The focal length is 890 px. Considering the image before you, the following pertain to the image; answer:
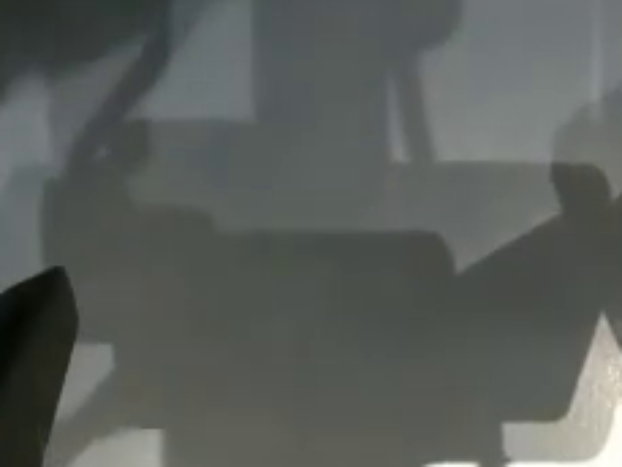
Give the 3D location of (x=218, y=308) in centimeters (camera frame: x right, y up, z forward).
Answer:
(-1.7, -1.4, 16.4)

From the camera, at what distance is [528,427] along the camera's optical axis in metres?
0.163

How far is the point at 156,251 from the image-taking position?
0.539 feet

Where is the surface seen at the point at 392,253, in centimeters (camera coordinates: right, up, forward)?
(1.5, -0.4, 16.2)

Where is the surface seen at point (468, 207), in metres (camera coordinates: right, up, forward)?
(0.028, 0.004, 0.161)

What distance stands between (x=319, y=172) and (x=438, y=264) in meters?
0.027

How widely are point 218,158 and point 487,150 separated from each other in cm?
4.8

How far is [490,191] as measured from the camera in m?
0.160

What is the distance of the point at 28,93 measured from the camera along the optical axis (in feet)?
0.541

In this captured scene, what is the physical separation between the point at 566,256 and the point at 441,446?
42mm

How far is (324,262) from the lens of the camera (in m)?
0.162

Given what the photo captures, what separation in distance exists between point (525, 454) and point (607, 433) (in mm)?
16

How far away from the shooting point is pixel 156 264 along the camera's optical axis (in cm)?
16.4

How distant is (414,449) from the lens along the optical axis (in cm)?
16.3

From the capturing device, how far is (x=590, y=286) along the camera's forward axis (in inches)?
6.31

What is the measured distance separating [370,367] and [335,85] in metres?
0.051

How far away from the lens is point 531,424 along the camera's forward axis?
16.2 cm
